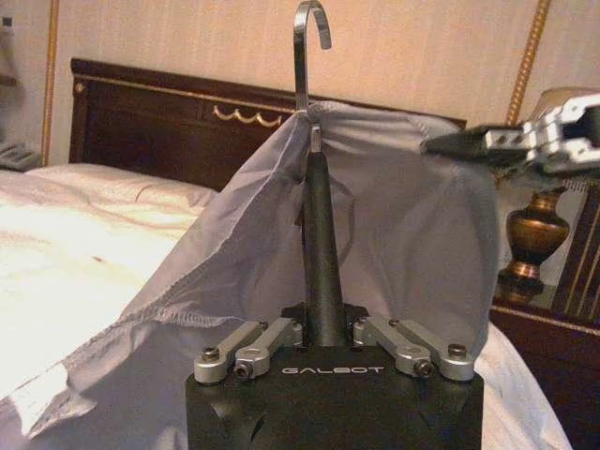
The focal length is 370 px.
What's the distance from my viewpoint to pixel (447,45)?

1.60 metres

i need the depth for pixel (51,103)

2.04 metres

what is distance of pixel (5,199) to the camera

0.95 metres

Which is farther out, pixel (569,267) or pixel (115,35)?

Pixel (115,35)

